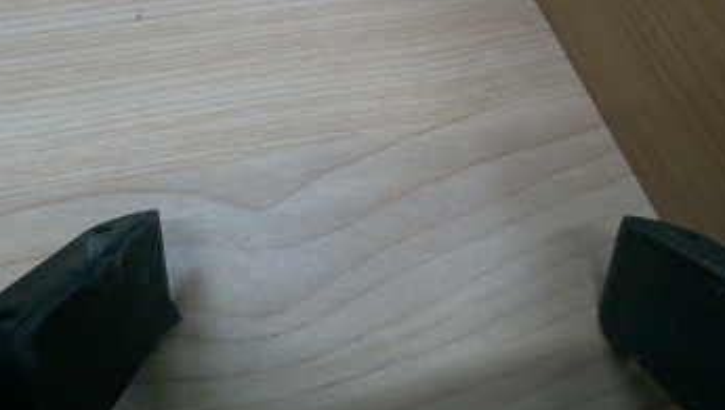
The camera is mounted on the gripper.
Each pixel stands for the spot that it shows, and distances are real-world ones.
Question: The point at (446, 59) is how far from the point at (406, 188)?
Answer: The 3D distance between the point at (406, 188) and the point at (446, 59) comes to 44 mm.

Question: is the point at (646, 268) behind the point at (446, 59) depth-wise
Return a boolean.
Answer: false

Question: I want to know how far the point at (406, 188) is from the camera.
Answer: The image puts the point at (406, 188) at a depth of 118 mm.

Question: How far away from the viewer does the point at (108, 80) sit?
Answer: In camera coordinates, the point at (108, 80) has a depth of 125 mm.

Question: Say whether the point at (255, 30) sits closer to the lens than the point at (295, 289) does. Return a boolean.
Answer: false

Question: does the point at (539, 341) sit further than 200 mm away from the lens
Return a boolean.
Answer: false

